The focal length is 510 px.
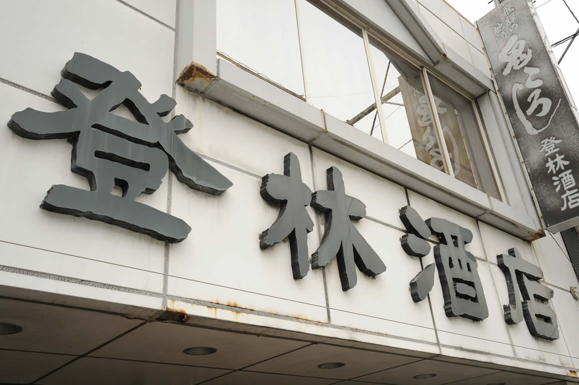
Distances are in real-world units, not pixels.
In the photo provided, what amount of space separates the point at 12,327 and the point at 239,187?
1.98 meters

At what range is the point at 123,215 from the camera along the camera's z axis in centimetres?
346

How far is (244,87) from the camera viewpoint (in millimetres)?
4648

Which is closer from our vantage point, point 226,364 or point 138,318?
point 138,318

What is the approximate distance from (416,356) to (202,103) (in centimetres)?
336

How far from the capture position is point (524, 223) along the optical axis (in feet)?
25.3

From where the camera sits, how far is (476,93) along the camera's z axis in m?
9.15

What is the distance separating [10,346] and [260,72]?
3.41m

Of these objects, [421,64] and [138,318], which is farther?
[421,64]

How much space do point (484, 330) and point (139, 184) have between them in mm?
4591

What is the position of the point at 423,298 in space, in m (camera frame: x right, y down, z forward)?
(1.43, 1.14, 5.48)

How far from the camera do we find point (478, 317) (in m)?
6.04

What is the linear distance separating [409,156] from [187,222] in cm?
329

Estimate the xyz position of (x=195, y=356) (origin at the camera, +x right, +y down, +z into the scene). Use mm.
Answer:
(-820, 1429, 4469)

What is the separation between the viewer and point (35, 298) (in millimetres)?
3111

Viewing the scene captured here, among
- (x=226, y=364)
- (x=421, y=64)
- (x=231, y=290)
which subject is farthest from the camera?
(x=421, y=64)

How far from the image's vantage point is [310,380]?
18.8 feet

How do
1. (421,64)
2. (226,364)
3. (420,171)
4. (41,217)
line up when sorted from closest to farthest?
(41,217) < (226,364) < (420,171) < (421,64)

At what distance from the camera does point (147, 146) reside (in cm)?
386

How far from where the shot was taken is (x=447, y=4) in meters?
9.61

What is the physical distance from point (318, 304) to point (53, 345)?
83.4 inches

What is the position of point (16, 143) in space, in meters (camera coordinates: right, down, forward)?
(-1.75, -0.31, 3.28)
